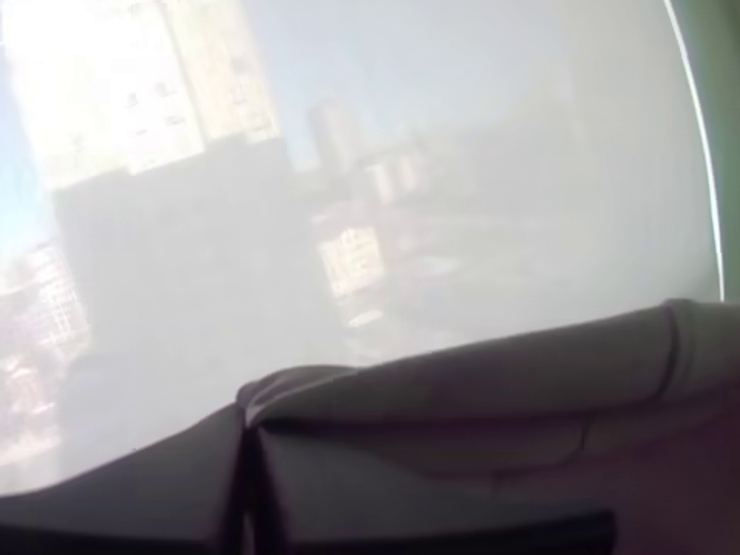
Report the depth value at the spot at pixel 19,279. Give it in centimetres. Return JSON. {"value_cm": 32.6}
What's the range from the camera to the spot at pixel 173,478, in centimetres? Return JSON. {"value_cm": 5.8}
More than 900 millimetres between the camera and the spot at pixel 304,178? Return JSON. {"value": false}
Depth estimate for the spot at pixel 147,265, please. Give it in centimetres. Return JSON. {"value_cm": 37.4}
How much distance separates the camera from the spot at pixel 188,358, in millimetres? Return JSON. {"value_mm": 393}
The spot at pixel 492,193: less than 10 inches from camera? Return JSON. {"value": false}
